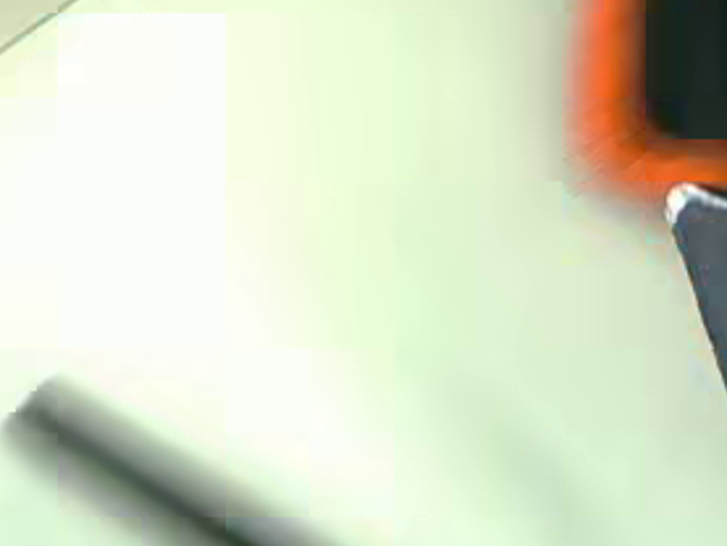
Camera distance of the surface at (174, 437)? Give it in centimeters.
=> 17.9
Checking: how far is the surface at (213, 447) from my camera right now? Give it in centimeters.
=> 17.7
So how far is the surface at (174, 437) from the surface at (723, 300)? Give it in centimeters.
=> 10.5
